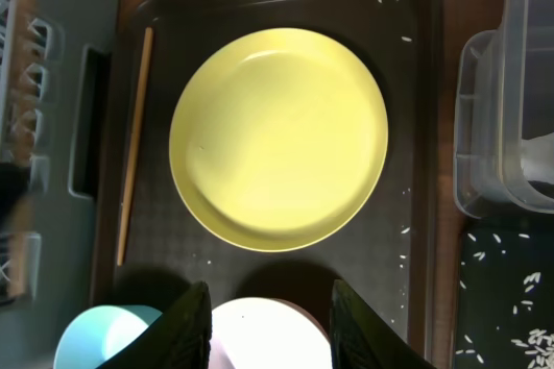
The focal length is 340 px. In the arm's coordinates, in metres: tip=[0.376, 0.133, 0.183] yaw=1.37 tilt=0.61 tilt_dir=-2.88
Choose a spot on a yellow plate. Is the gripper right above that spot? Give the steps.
Yellow plate: pixel (280, 134)
Going straight down, the gripper lands at: (336, 255)
Offset right in the picture ≈ -0.045 m
Offset up in the picture ≈ 0.101 m
Picture right, in the arm's axes = (cos(yaw), sin(yaw)) = (cos(1.37), sin(1.37)) = (0.199, 0.980)
Picture up, in the arm's axes = (-sin(yaw), cos(yaw)) = (-0.980, 0.199)
Move = offset right · picture right + offset up · picture up = -0.045 · (0.199, 0.980) + 0.101 · (-0.980, 0.199) = (-0.108, -0.024) m
New position = tip + move = (0.376, 0.133) + (-0.108, -0.024) = (0.268, 0.109) m
Distance to move = √((-0.108)² + (-0.024)²) = 0.111 m
Lined up (within 0.02 m)? 0.111 ≥ 0.02, so no
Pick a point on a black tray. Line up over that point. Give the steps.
Black tray: pixel (172, 246)
Going straight down, the gripper lands at: (336, 255)
Offset right in the picture ≈ -0.151 m
Offset up in the picture ≈ 0.003 m
Picture right, in the arm's axes = (cos(yaw), sin(yaw)) = (cos(1.37), sin(1.37)) = (0.199, 0.980)
Picture up, in the arm's axes = (-sin(yaw), cos(yaw)) = (-0.980, 0.199)
Move = offset right · picture right + offset up · picture up = -0.151 · (0.199, 0.980) + 0.003 · (-0.980, 0.199) = (-0.033, -0.147) m
New position = tip + move = (0.376, 0.133) + (-0.033, -0.147) = (0.343, -0.014) m
Distance to move = √((-0.033)² + (-0.147)²) = 0.151 m
Lined up to begin with (within 0.02 m)? 0.151 ≥ 0.02, so no
